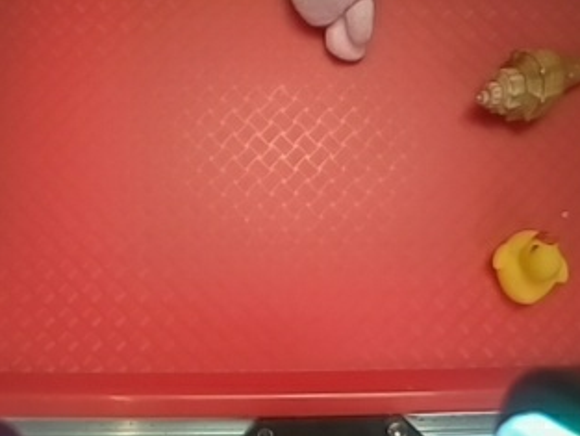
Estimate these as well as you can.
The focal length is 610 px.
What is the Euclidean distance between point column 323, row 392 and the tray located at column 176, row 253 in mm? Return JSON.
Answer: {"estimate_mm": 96}
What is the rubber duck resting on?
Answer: A red textured surface
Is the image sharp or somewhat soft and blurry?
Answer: Somewhat soft and blurry
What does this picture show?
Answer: A red textured surface with a raised edge holds a yellow rubber duck, a brownish spiral shell and a partly visible pale pink object, with parts of a gripper along the bottom.
